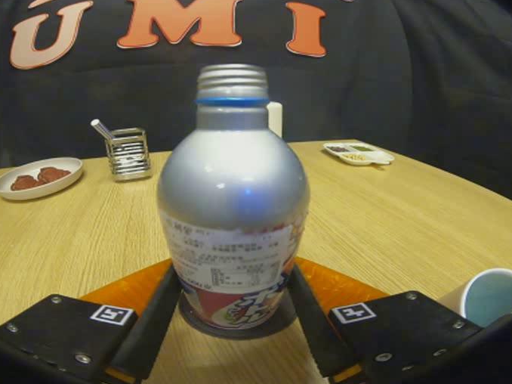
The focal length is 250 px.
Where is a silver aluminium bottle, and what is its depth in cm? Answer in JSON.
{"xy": [231, 196], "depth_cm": 8.1}
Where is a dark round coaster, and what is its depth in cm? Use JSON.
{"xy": [231, 335], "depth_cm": 12.3}
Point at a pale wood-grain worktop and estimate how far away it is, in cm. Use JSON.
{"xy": [39, 235], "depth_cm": 22.1}
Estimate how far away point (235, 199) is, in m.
0.081
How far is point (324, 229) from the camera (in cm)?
23.2
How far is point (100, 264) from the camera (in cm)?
18.8
